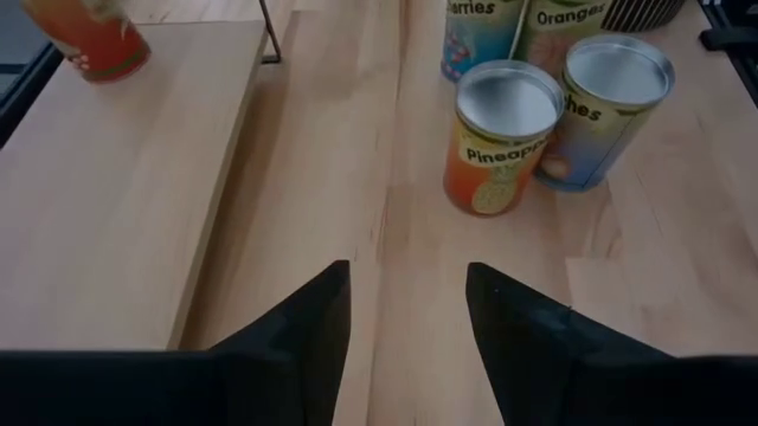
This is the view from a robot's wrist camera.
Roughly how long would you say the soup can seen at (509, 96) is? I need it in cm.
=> About 11.2 cm.
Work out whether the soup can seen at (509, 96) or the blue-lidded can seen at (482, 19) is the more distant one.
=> The blue-lidded can is deeper.
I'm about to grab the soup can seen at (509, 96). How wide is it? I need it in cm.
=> 6.2 cm, roughly.
